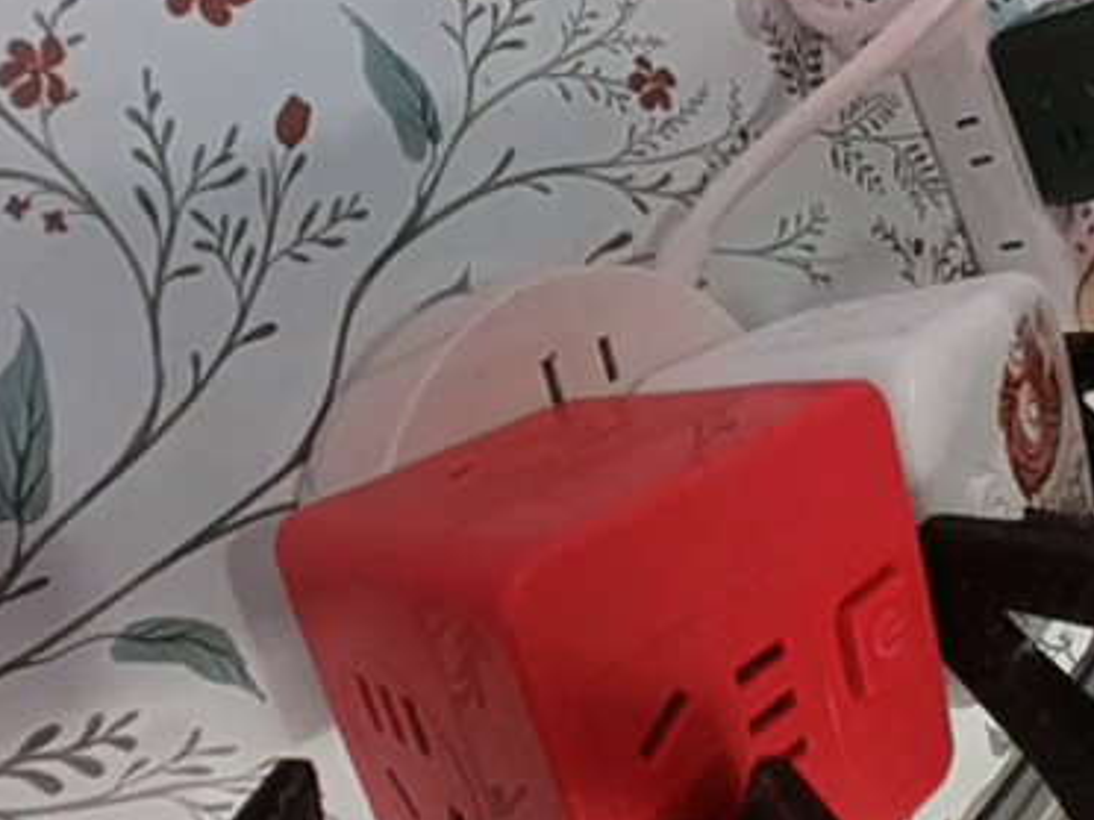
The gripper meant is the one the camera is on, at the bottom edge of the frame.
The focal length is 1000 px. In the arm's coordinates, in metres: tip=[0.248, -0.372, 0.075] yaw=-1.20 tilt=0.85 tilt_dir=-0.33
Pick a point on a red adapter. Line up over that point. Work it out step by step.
Red adapter: pixel (601, 603)
Where the gripper would land: (532, 813)
Error right in the image ≈ 0.000 m
Error up in the image ≈ 0.024 m
Image right, in the arm's axes = (cos(yaw), sin(yaw)) = (cos(-1.20), sin(-1.20)) = (0.362, -0.932)
Image up, in the arm's axes = (-sin(yaw), cos(yaw)) = (0.932, 0.362)
Move = error right × image right + error up × image up = 0.000 × (0.362, -0.932) + 0.024 × (0.932, 0.362) = (0.022, 0.009) m
Target = tip + move = (0.248, -0.372) + (0.022, 0.009) = (0.270, -0.363) m
Length of the move = √(0.022² + 0.009²) = 0.024 m
Lined up before moving (within 0.02 m)? 0.024 ≥ 0.02, so no
